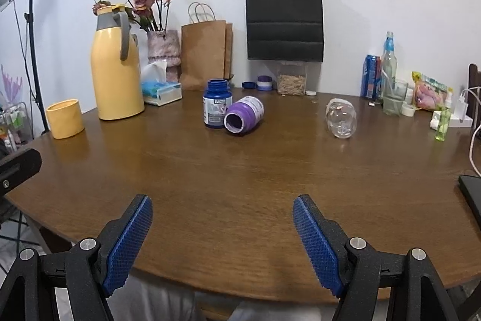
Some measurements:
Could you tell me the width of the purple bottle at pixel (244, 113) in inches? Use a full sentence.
The span of the purple bottle at pixel (244, 113) from edge to edge is 2.4 inches.

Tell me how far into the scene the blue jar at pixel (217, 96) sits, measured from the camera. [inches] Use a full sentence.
The image puts the blue jar at pixel (217, 96) at a depth of 18.9 inches.

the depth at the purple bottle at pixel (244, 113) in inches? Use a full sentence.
The distance from the camera to the purple bottle at pixel (244, 113) is 17.5 inches.

